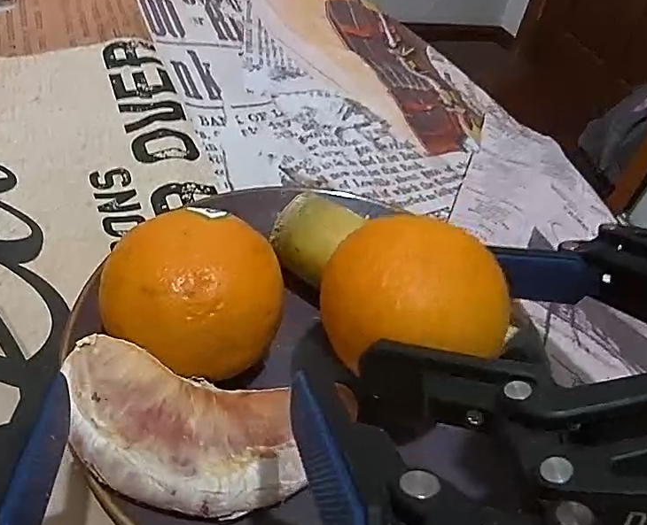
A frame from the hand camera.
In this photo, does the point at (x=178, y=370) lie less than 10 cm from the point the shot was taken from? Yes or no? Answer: No.
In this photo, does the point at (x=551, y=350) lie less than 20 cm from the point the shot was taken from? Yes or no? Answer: No.
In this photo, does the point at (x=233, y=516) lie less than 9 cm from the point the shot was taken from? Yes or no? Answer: No.
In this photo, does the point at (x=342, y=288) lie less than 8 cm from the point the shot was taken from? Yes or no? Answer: No.
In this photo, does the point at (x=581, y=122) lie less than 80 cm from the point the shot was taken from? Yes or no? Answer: No.
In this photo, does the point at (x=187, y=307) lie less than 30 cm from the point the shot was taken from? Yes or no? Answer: Yes.
